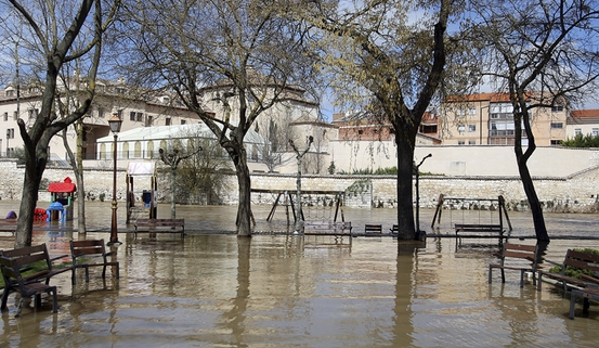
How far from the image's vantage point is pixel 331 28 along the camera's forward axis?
17.8 meters

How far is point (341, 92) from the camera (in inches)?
665

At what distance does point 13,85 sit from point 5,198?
115 ft

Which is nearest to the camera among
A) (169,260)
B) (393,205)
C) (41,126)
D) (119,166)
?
(41,126)

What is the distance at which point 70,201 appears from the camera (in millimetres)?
28640

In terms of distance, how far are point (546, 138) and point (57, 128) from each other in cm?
6764

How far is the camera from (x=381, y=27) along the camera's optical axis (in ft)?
59.6

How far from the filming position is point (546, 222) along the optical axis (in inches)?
1338

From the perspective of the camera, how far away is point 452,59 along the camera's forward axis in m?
18.7

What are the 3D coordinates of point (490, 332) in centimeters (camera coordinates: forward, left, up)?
(823, -253, -210)

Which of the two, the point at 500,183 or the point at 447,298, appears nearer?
the point at 447,298

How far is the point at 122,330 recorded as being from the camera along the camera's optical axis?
807 centimetres

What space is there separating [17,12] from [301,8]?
25.0ft

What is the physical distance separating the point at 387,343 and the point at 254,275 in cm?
539

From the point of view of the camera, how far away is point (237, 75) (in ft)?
59.1

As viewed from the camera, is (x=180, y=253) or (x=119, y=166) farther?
(x=119, y=166)

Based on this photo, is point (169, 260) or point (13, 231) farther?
point (13, 231)

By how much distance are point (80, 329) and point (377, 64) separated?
11.9 metres

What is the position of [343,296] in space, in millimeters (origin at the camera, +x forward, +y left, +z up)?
(10478, -750, -2065)

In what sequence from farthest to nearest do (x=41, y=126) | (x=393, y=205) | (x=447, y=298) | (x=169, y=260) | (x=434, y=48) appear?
(x=393, y=205)
(x=434, y=48)
(x=169, y=260)
(x=41, y=126)
(x=447, y=298)

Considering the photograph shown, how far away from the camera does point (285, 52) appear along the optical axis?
1864 centimetres

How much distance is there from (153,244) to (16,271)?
10.1 meters

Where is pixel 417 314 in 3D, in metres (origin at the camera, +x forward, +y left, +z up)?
(9.20, -1.75, -2.09)
